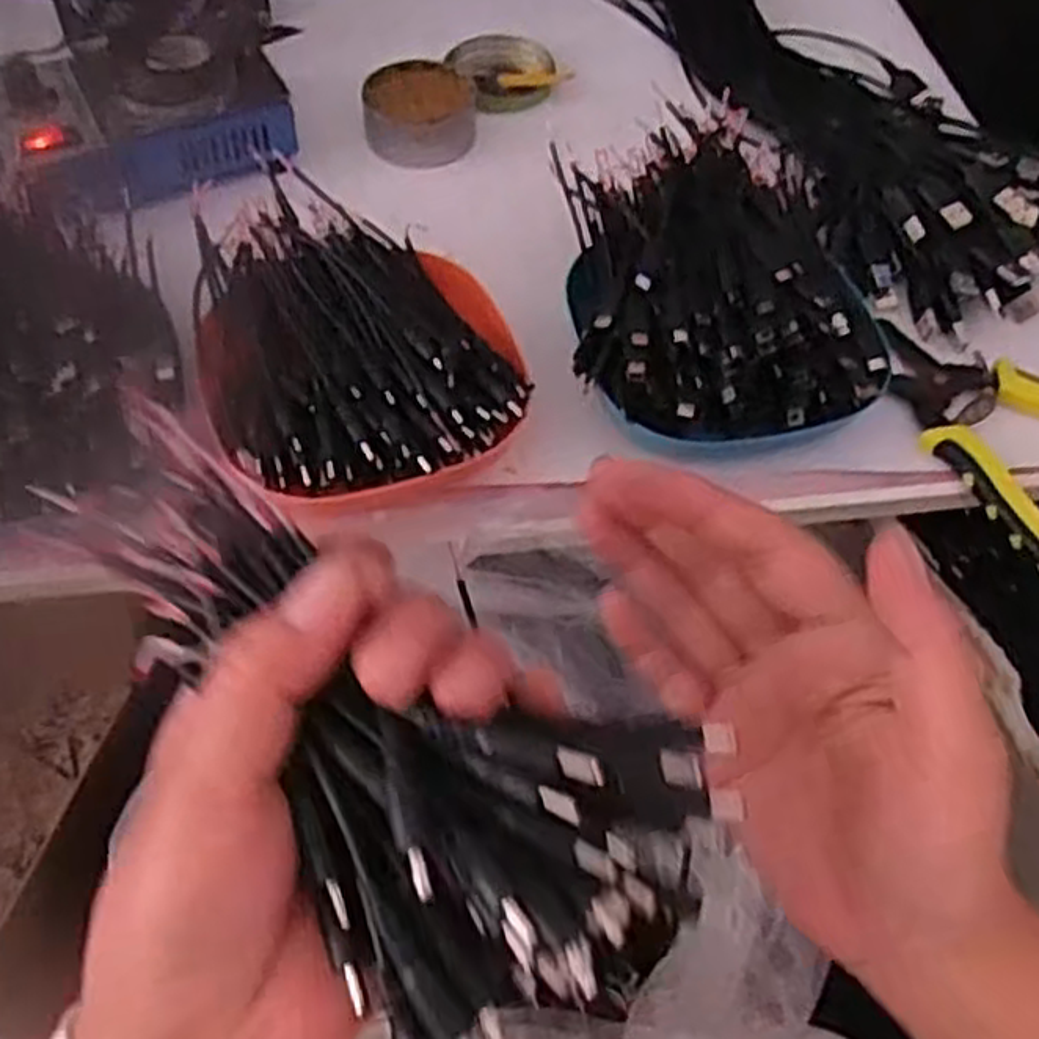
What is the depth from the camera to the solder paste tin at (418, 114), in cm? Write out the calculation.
Opposite edges: (362, 112), (476, 112)
True size across the line of sight ~ 6.6 cm
Size in pixels = 476 - 362 = 114 px
Focal length ~ 1050 px
Distance from the camera = focal length * true size / size in pixels = 1050 * 6.6 / 114 = 60.8 cm
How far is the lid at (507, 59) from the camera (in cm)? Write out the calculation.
Opposite edges: (444, 62), (556, 62)
True size across the line of sight ~ 6.9 cm
Size in pixels = 556 - 444 = 112 px
Distance from the camera = focal length * true size / size in pixels = 1050 * 6.9 / 112 = 64.7 cm
